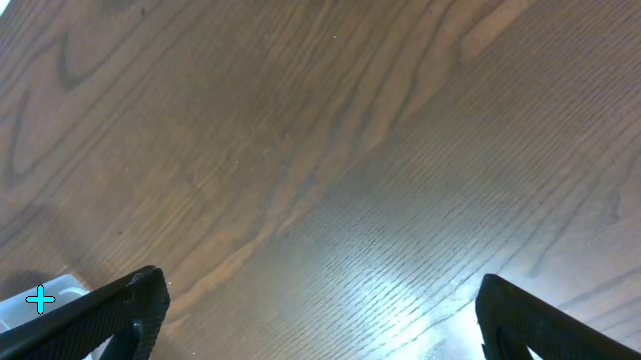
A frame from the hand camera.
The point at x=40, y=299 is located 405 mm from the end effector's fingertips.
